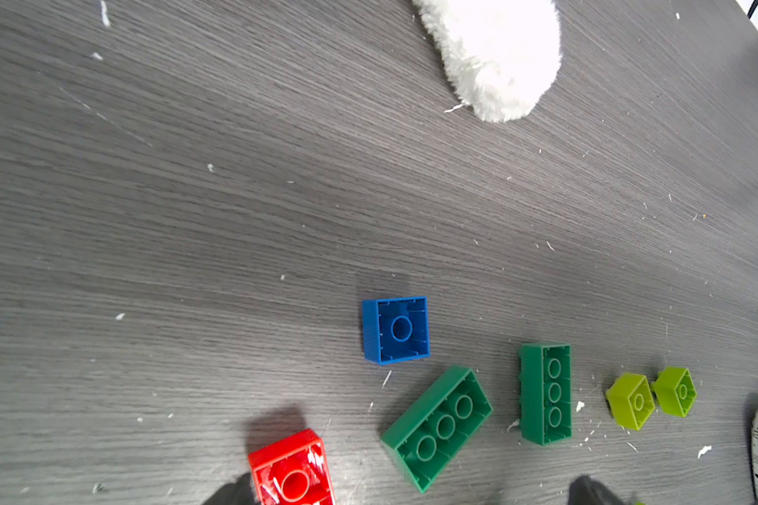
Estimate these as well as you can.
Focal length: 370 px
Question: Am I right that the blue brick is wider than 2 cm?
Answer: Yep.

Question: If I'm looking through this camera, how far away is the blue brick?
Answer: About 19.7 cm.

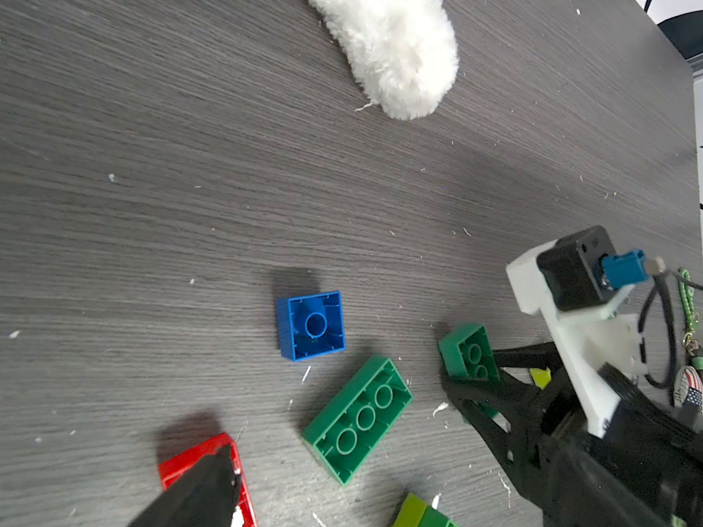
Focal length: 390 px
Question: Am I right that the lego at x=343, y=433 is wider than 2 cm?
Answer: Yep.

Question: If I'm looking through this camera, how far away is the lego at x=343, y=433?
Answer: About 22.4 cm.

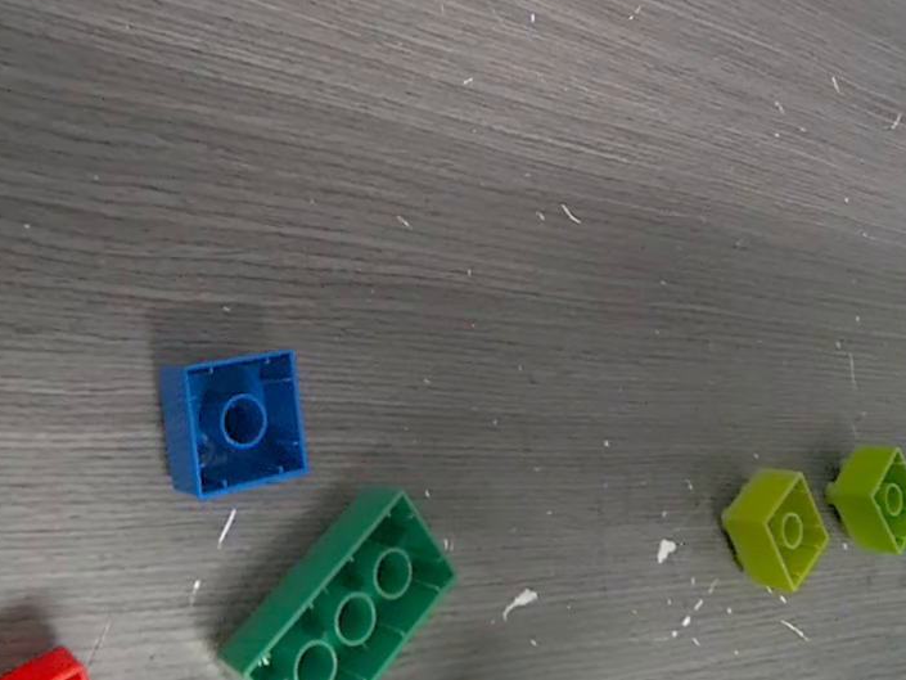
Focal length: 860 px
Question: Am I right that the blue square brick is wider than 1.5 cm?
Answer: Yep.

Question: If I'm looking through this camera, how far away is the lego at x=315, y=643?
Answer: About 22.6 cm.

